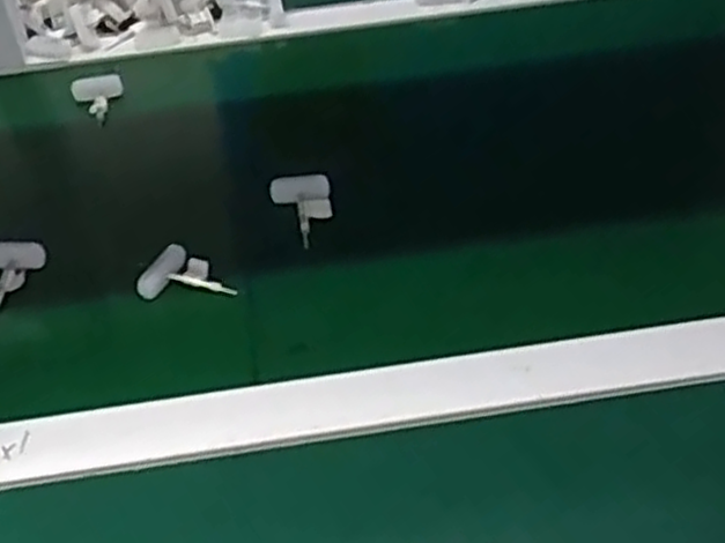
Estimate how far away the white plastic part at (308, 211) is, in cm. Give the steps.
Endpoints: (306, 175), (306, 249)
Physical size ≈ 5.0 cm
Apparent size = 249 - 175 = 74 px
Focal length ≈ 880 px
Depth = focal length × physical size / apparent size = 880 × 5.0 / 74 = 59.5 cm
